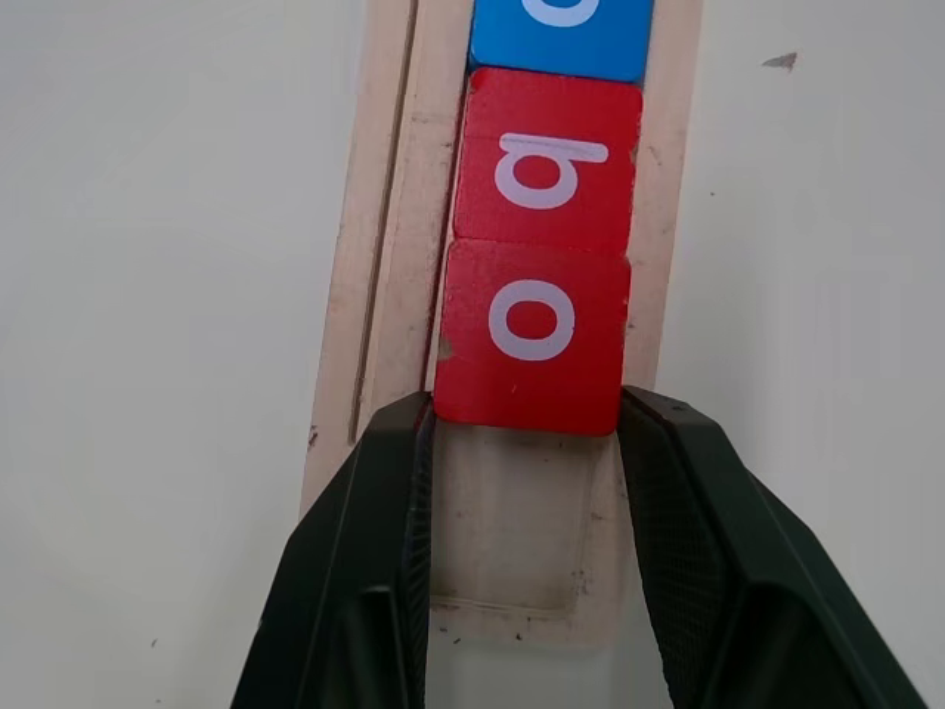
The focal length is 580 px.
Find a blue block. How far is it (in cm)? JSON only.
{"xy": [572, 37], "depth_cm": 10.3}
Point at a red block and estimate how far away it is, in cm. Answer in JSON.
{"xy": [533, 325], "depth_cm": 9.2}
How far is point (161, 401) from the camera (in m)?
0.124
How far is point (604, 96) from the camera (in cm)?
10.2
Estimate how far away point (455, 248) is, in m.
0.093
